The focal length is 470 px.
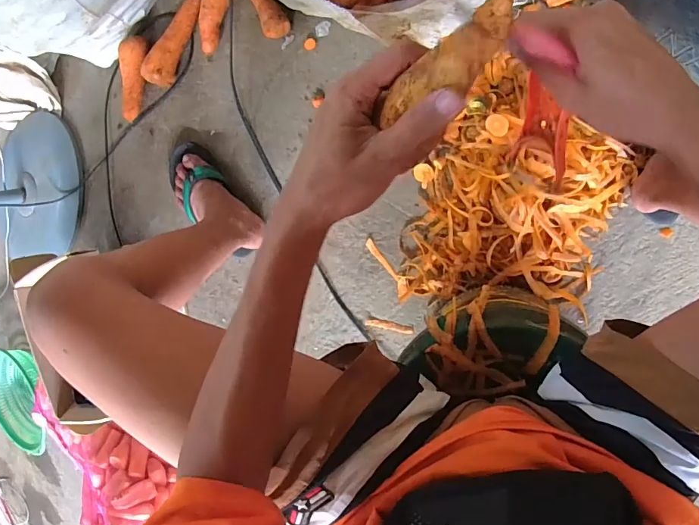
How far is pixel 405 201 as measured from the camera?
778 millimetres

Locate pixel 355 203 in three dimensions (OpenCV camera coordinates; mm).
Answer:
(3, -37, 296)

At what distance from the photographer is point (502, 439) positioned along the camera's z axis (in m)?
0.327

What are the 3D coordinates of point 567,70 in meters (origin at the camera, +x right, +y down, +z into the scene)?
(0.133, -0.126, 0.256)

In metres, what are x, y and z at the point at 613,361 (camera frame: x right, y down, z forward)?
(0.228, 0.081, 0.353)

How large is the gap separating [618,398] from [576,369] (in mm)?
65

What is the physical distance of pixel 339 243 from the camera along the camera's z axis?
819 millimetres

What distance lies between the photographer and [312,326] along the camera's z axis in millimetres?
856

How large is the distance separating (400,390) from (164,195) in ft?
2.252

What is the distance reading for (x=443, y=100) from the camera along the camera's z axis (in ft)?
0.858

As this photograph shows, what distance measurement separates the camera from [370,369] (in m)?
0.423

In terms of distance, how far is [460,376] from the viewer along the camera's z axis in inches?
18.66

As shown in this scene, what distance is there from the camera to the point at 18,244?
1.029 m

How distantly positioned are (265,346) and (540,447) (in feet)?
0.714

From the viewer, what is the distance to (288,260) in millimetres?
302

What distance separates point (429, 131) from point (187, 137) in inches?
28.58

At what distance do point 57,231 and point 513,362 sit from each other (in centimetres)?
106.0
